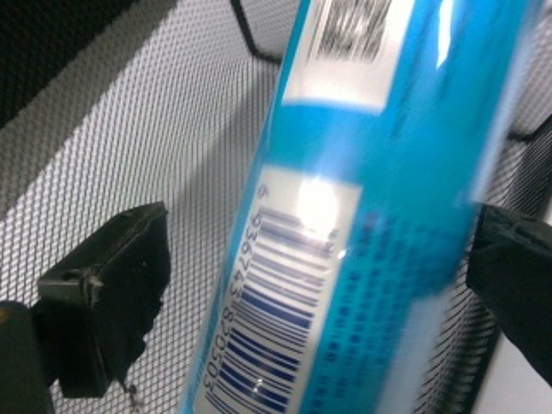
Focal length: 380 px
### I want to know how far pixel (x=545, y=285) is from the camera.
about 6.8 cm

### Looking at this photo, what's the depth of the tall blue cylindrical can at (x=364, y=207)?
about 8.1 cm

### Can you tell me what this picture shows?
A close-up of a shiny blue cylindrical can with barcode labels, set against grey mesh fabric, with black gripper fingers on either side.

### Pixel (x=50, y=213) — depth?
about 23.7 cm

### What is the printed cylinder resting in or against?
A grey mesh surface

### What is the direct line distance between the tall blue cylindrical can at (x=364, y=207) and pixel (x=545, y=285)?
about 3.6 cm

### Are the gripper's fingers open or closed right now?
The fingers are open, with a wide gap between them.

